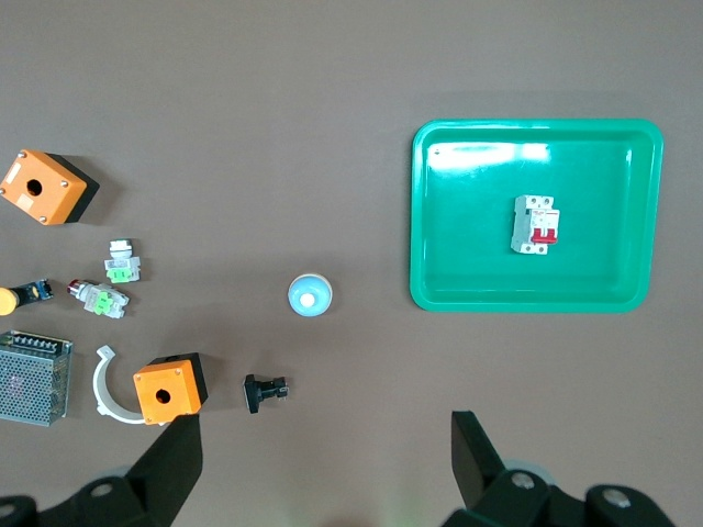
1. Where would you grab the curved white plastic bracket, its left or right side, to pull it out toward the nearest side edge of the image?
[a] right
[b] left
[b] left
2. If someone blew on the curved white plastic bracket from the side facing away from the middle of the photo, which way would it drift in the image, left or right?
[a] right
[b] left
[a] right
